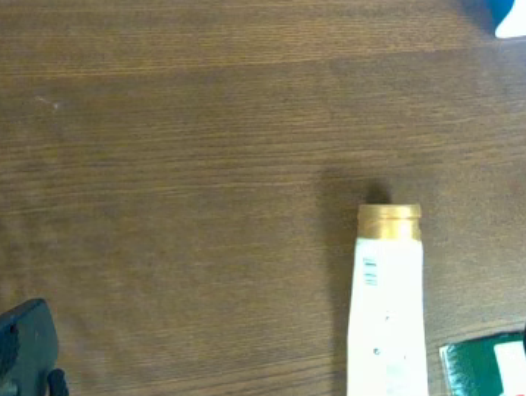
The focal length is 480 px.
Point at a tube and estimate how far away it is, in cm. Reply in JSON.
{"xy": [388, 382], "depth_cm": 35.2}
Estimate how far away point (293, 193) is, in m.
0.395
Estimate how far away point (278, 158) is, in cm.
39.8
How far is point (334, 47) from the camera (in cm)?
41.4
